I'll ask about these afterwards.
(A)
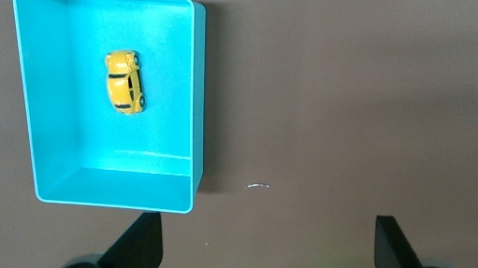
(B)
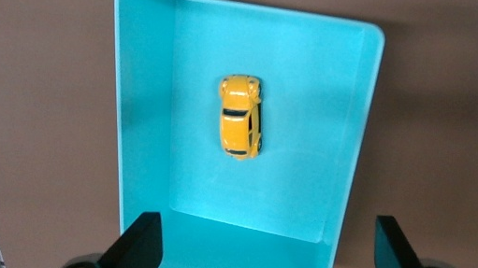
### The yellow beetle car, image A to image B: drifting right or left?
Right.

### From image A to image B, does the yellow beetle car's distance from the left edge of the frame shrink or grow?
Grow.

